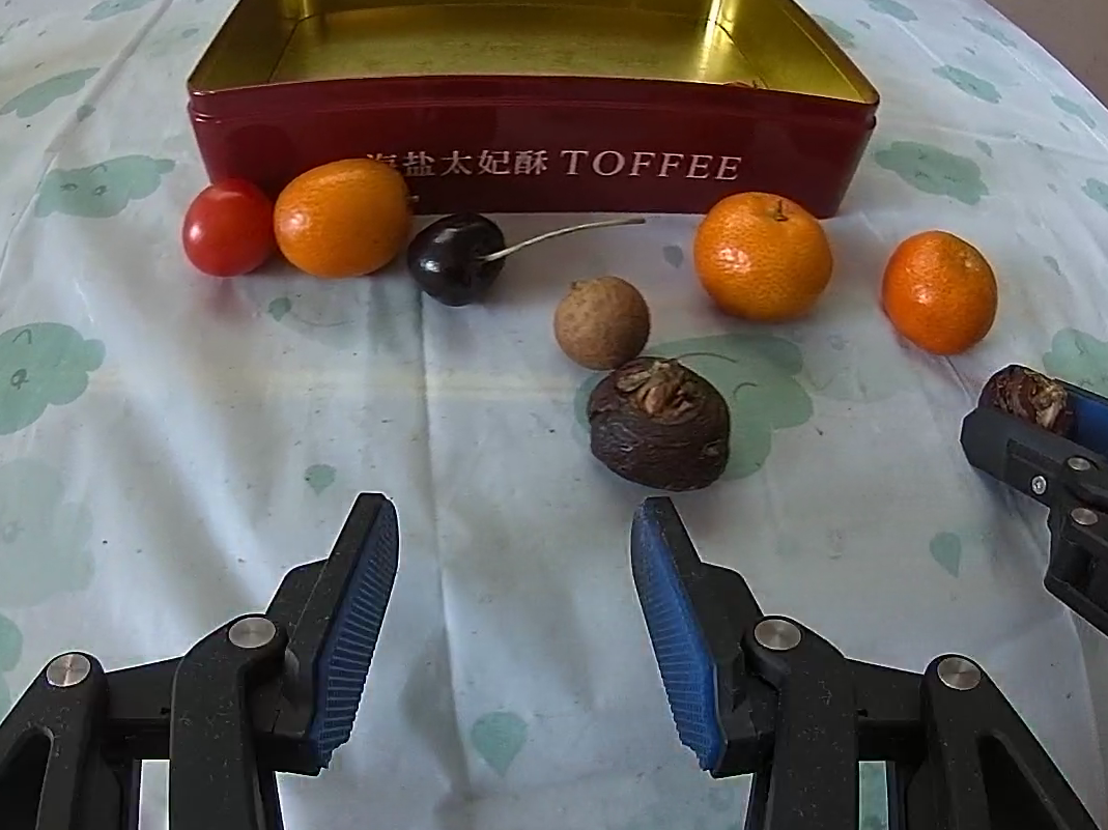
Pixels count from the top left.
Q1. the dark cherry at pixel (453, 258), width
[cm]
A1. Approx. 2.5 centimetres

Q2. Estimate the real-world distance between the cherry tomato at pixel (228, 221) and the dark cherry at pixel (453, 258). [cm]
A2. Approx. 6.9 centimetres

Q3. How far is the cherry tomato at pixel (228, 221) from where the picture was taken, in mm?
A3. Approx. 171 millimetres

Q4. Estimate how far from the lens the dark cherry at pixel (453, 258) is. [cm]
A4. Approx. 16.9 centimetres

